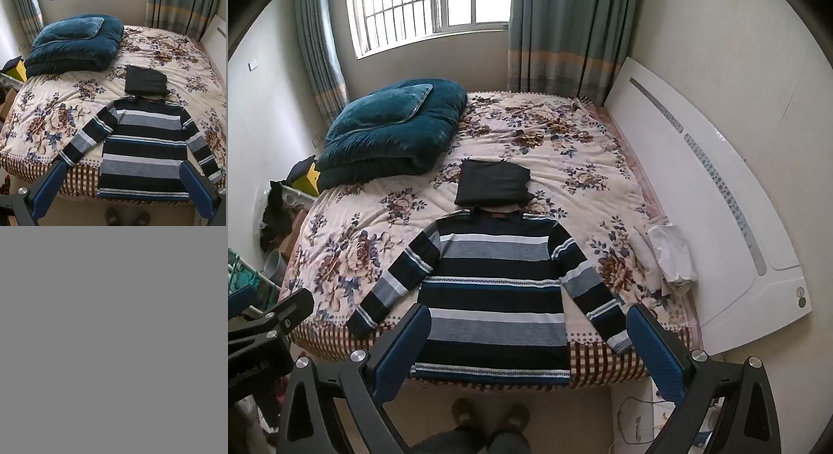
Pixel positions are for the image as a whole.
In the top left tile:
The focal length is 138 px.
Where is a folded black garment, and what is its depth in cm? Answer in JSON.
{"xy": [145, 80], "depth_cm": 99.8}
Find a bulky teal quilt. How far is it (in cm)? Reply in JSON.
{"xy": [74, 44], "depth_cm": 93.0}
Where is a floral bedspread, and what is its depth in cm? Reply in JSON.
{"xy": [49, 114], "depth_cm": 88.6}
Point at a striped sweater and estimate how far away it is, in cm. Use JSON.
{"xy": [143, 145], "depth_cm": 79.6}
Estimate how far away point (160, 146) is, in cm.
79.5
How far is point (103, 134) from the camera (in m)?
0.807
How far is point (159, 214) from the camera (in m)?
1.041
